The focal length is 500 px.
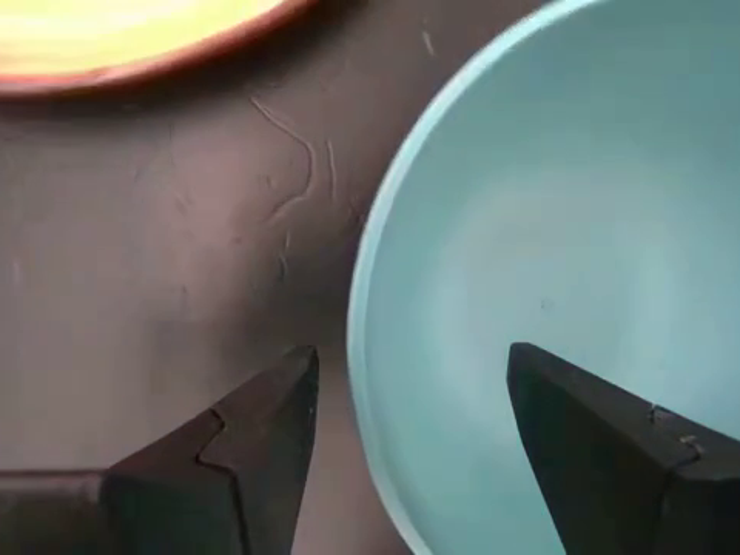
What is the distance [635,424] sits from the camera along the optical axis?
0.224 feet

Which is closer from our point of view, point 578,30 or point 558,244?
point 578,30

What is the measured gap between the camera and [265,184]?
159mm

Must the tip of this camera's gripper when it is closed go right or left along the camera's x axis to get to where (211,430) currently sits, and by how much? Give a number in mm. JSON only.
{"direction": "left", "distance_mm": 32}

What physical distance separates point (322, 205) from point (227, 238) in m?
0.03

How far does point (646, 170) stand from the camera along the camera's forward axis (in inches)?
5.72

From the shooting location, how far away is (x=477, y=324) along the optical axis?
0.15 m

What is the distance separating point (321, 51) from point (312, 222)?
0.180 feet

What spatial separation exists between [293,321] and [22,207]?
88mm

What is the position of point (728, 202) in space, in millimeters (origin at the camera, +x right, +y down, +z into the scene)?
(102, -21, 140)

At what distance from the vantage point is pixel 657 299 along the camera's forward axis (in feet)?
0.52

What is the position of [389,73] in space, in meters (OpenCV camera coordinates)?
(0.006, -0.067, 0.164)

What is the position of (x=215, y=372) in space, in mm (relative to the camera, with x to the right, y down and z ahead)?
(-50, 30, 160)

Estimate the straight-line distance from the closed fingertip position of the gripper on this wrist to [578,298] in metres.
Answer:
0.08

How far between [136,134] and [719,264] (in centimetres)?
18.1

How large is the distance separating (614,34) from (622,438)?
0.09m

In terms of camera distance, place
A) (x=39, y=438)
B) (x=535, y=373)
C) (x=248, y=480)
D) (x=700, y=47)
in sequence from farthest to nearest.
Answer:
(x=39, y=438) > (x=700, y=47) > (x=535, y=373) > (x=248, y=480)

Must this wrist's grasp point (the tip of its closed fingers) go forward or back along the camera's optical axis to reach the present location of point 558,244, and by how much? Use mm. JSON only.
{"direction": "forward", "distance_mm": 47}

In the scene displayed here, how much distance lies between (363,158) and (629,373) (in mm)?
111

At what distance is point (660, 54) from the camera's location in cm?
11.6

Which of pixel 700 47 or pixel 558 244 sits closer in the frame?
pixel 700 47

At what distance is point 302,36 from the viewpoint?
159 mm

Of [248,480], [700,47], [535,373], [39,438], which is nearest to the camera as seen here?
[248,480]

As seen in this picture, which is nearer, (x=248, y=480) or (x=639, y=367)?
(x=248, y=480)

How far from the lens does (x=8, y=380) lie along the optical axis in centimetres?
15.0

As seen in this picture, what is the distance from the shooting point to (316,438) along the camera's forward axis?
166 millimetres

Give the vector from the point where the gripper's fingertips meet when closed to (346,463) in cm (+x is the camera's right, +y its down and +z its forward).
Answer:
(-1.9, 4.3, 5.9)
